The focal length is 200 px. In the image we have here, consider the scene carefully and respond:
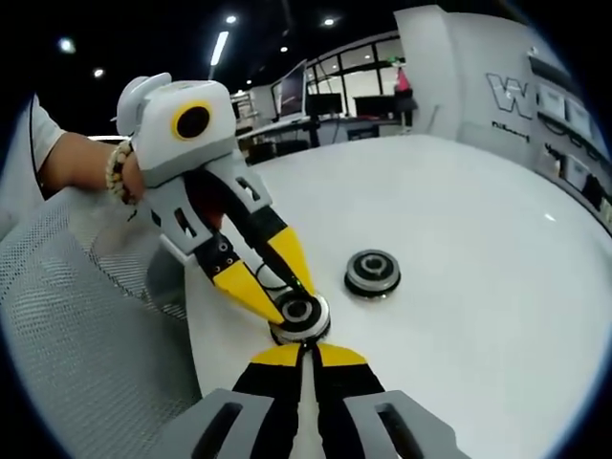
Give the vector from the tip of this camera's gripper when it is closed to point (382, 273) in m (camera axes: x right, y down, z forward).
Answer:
(0.051, -0.039, 0.016)

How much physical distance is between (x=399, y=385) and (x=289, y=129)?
79.1 centimetres

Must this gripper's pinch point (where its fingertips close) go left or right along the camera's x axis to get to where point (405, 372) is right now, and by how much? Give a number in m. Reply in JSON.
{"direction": "right", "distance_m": 0.056}

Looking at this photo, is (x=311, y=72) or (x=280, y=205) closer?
(x=280, y=205)

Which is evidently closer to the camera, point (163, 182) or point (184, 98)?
point (184, 98)

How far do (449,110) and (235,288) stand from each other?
225.7 cm

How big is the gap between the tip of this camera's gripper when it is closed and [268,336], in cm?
3.4

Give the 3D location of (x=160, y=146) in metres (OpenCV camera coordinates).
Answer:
(-0.084, -0.054, 0.082)

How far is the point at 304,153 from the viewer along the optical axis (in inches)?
23.93

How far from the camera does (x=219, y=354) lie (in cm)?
12.1

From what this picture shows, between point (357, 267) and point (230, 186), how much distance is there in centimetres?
11.0

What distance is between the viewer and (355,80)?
274.5 centimetres

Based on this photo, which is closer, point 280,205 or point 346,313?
point 346,313

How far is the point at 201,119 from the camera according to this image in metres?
0.09

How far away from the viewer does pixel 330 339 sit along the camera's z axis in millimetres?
124

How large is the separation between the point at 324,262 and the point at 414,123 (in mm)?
2459

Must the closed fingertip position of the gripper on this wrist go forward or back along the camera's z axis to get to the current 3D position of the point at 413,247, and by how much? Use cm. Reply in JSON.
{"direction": "forward", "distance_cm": 6.0}

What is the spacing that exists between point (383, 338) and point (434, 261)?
0.10 meters

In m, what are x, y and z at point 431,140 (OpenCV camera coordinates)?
(0.588, -0.490, 0.742)

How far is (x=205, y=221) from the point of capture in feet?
0.39

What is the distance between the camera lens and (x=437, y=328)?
0.369 feet

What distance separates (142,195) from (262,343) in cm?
13.3

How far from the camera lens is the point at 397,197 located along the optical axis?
27.6 centimetres

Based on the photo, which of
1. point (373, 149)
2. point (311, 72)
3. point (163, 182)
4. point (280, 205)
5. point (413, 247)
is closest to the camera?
point (163, 182)

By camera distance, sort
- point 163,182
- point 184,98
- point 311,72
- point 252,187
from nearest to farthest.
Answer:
1. point 184,98
2. point 163,182
3. point 252,187
4. point 311,72

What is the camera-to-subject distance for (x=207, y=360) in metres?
0.12

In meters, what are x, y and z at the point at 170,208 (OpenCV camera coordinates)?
(-0.087, -0.021, 0.105)
